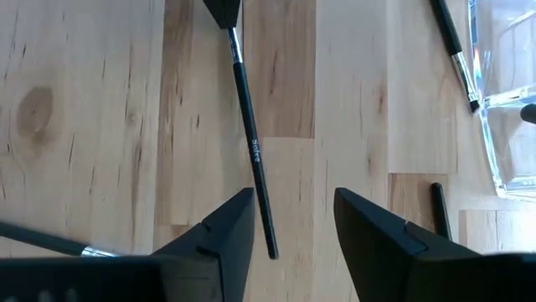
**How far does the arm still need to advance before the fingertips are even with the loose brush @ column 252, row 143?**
About 4.6 centimeters

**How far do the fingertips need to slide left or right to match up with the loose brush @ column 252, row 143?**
Left by 2.2 centimeters

